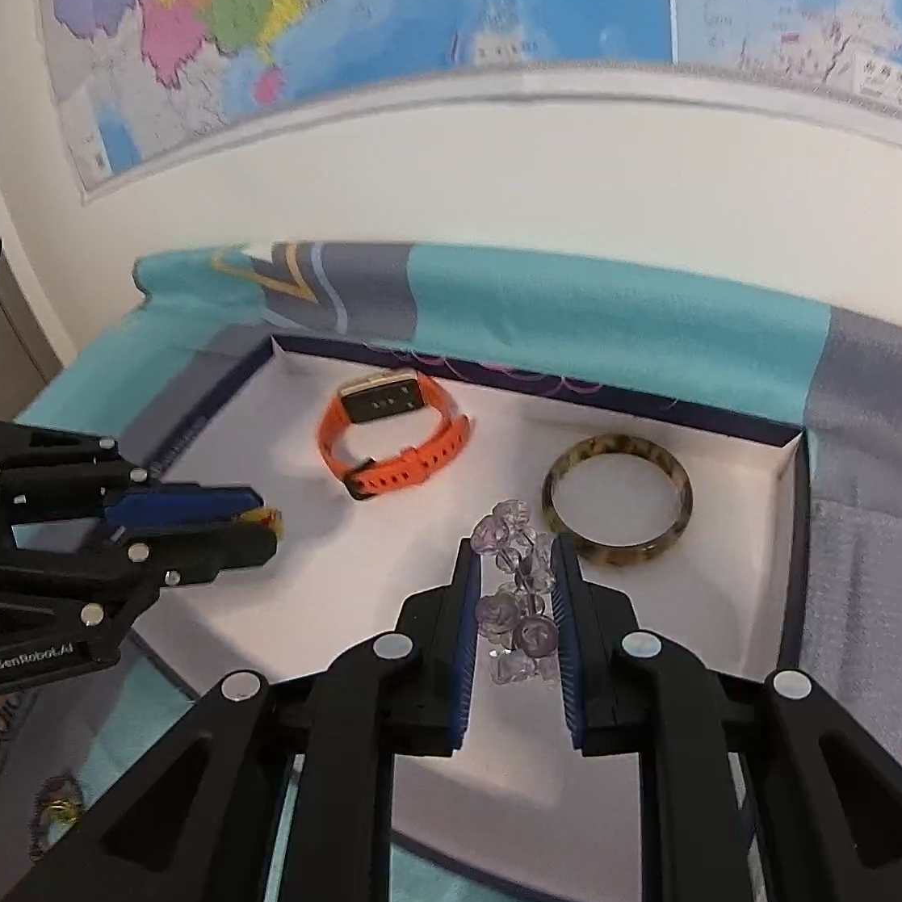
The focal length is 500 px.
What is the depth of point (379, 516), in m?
0.21
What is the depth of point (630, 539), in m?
0.19
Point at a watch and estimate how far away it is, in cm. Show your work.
Location: (398, 392)
Edges: (331, 472), (443, 390)
Size in the image = √((443 - 331)² + (472 - 390)²) = 139 px
Real size ≈ 6.5 cm
Distance from the camera = focal length · real size / size in the image = 500 · 6.5 / 139 = 23.4 cm
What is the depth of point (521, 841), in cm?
11.4
